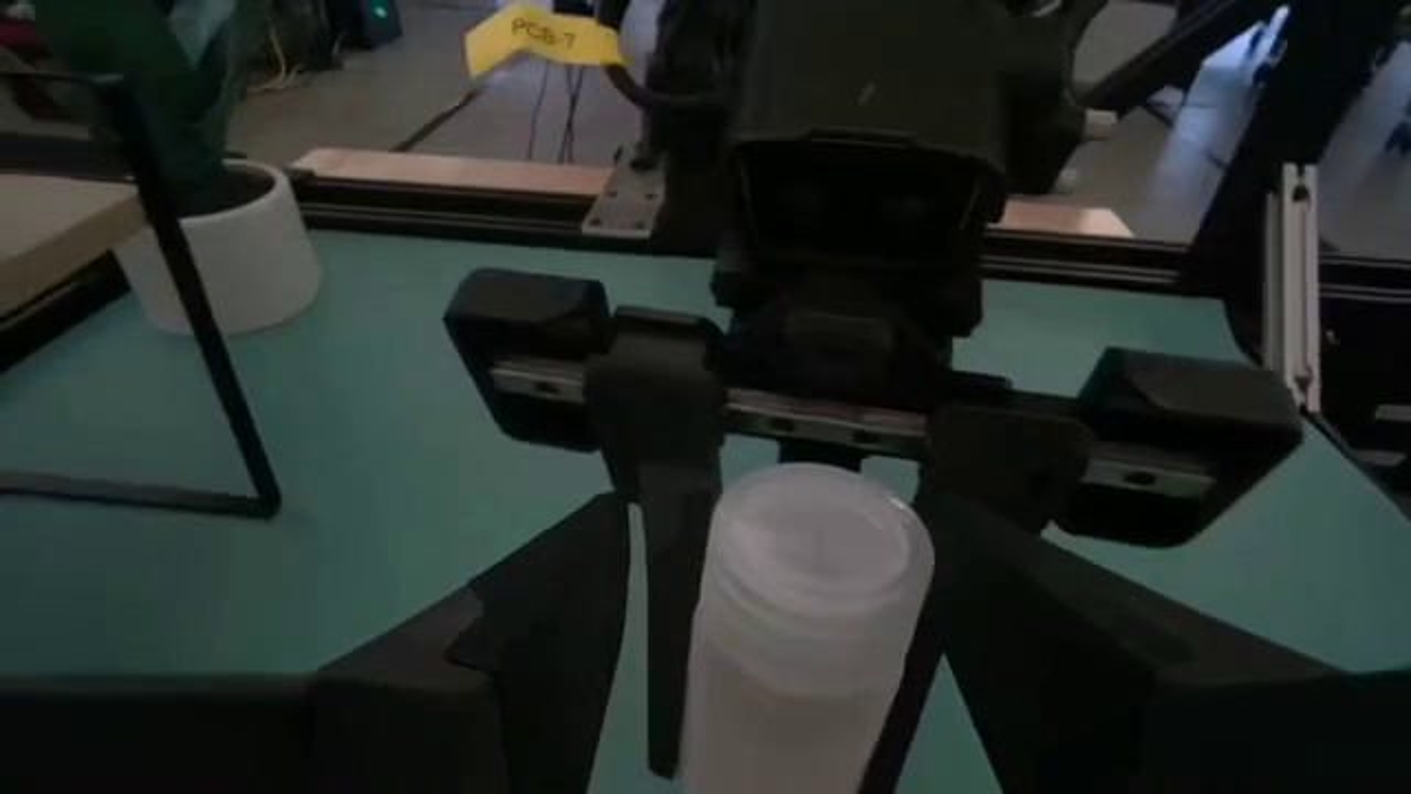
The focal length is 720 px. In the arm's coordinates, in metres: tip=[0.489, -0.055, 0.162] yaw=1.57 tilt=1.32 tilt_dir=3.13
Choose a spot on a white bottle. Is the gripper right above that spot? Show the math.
White bottle: pixel (816, 581)
Going straight down, the gripper lands at: (778, 528)
Gap right in the picture ≈ 0.003 m
Gap up in the picture ≈ -0.017 m
Picture right, in the arm's axes = (cos(yaw), sin(yaw)) = (cos(1.57), sin(1.57)) = (0.001, 1.000)
Picture up, in the arm's axes = (-sin(yaw), cos(yaw)) = (-1.000, 0.001)
Move = gap right · picture right + gap up · picture up = 0.003 · (0.001, 1.000) + (-0.017) · (-1.000, 0.001) = (0.017, 0.003) m
New position = tip + move = (0.489, -0.055) + (0.017, 0.003) = (0.506, -0.052) m
Distance to move = √(0.017² + 0.003²) = 0.017 m
Lined up (within 0.02 m)? 0.017 < 0.02, so yes
